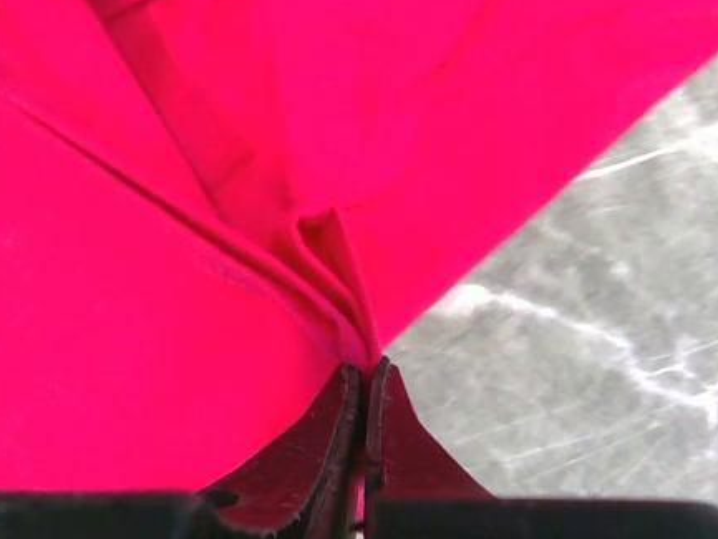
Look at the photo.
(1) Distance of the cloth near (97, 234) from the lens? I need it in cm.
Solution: 19.8
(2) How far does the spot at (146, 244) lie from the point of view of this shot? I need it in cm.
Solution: 20.2
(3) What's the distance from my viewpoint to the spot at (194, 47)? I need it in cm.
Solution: 19.1
